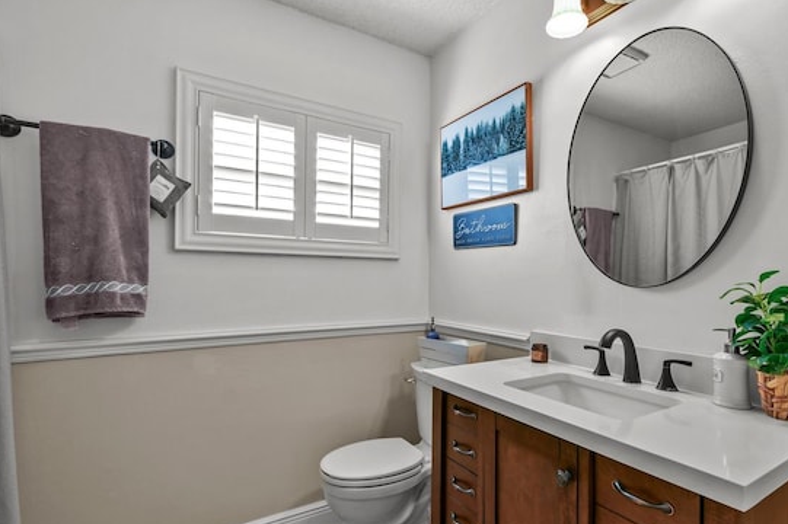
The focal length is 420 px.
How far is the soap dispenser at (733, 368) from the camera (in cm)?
113.2
